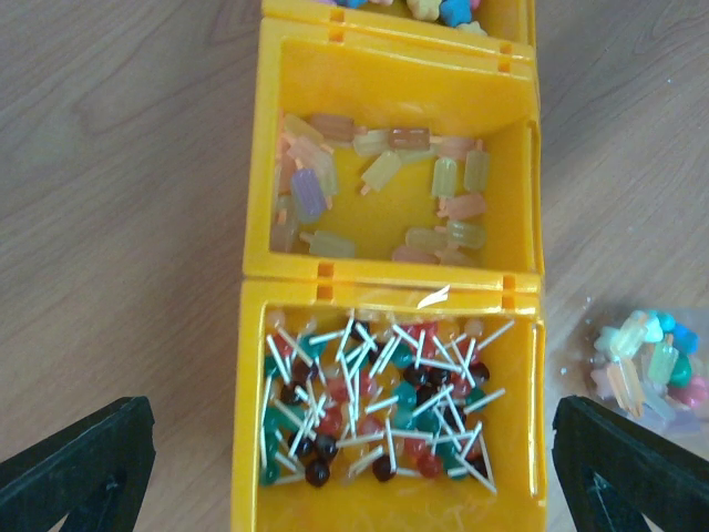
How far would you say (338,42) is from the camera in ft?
0.664

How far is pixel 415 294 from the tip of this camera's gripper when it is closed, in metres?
0.107

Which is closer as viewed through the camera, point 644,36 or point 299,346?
point 299,346

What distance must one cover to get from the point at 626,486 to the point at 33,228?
0.907ft

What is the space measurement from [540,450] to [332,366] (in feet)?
0.406

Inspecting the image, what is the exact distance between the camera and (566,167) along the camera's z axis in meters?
0.319

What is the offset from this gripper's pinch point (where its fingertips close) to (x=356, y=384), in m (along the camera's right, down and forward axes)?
(0.003, 0.031, 0.149)

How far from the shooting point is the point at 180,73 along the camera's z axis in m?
0.261

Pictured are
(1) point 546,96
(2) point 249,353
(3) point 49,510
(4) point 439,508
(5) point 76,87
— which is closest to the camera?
(3) point 49,510

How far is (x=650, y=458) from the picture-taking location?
0.065 m

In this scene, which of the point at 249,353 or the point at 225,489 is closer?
the point at 249,353

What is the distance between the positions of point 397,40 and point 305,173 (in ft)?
0.287

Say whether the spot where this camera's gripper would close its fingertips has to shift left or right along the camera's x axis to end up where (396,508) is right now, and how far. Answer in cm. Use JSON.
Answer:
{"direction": "right", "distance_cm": 2.3}

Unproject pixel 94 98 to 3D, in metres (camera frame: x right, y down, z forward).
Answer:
(-0.147, -0.098, 0.247)

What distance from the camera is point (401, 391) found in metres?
0.255

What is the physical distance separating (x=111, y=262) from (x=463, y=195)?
220 millimetres

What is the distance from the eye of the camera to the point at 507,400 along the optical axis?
0.826ft

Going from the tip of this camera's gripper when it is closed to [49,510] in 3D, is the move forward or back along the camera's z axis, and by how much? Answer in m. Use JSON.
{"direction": "back", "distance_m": 0.031}

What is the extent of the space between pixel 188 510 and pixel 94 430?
7.63 inches

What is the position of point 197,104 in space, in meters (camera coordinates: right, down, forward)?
(-0.092, -0.099, 0.261)

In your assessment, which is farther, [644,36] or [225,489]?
[644,36]

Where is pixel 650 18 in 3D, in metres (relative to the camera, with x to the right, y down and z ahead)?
(0.250, -0.208, 0.357)

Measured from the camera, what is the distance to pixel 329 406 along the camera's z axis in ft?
0.802

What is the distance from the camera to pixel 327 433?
0.794 ft

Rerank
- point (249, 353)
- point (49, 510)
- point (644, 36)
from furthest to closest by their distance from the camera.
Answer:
1. point (644, 36)
2. point (249, 353)
3. point (49, 510)

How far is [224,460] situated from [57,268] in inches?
5.48

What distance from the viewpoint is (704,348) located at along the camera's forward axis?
1.081 ft
